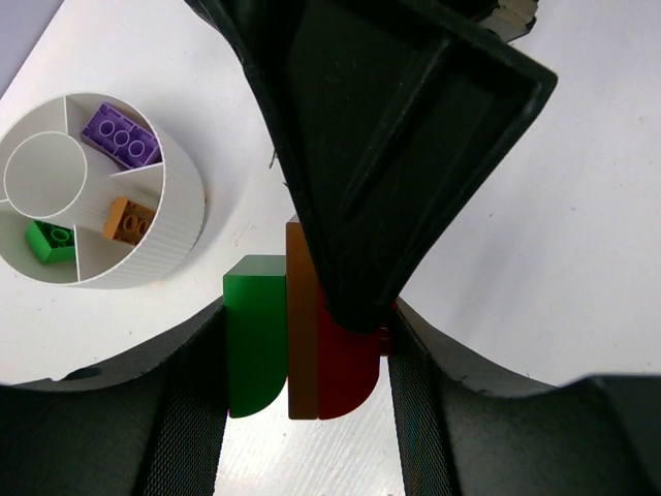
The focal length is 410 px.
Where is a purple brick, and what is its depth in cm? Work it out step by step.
Location: (111, 131)
Edges: (112, 158), (136, 123)
Apparent span = √((136 − 112)² + (158 − 123)²) = 42 px
True span ≈ 3.3 cm
Depth = focal length × true span ÷ apparent span = 410 × 3.3 ÷ 42 = 32.2 cm
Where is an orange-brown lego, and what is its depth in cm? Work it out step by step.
Location: (129, 219)
Edges: (119, 240), (136, 203)
Apparent span = √((136 − 119)² + (240 − 203)²) = 41 px
True span ≈ 3.1 cm
Depth = focal length × true span ÷ apparent span = 410 × 3.1 ÷ 41 = 31.0 cm
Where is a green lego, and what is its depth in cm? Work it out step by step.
Location: (255, 286)
Edges: (226, 336), (286, 335)
Apparent span = √((286 − 226)² + (336 − 335)²) = 60 px
True span ≈ 1.9 cm
Depth = focal length × true span ÷ apparent span = 410 × 1.9 ÷ 60 = 13.0 cm
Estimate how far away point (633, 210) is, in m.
0.337
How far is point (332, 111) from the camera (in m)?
0.096
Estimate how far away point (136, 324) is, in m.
0.374
